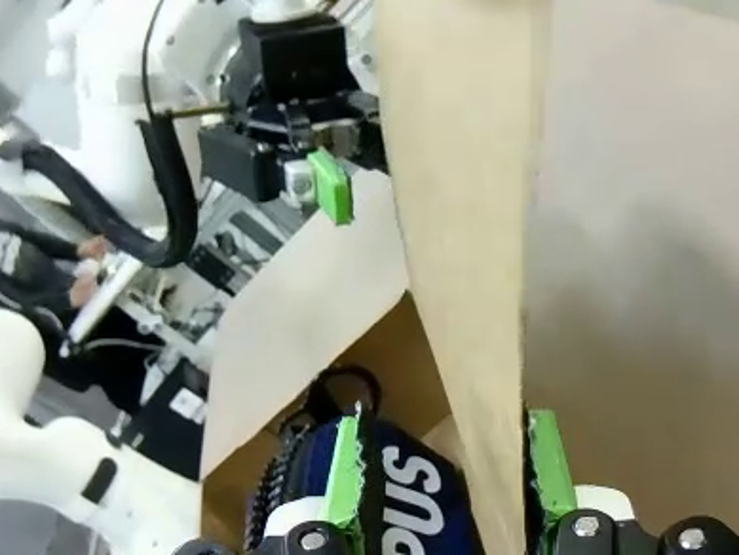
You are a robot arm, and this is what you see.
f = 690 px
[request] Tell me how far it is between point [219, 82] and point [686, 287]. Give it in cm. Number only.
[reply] 30.8
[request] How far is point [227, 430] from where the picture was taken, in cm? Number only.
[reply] 66.6
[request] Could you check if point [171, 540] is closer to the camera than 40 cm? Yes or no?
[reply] No.
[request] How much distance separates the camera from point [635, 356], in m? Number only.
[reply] 0.333
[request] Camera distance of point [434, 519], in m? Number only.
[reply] 0.323
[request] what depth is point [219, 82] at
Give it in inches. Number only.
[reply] 16.8
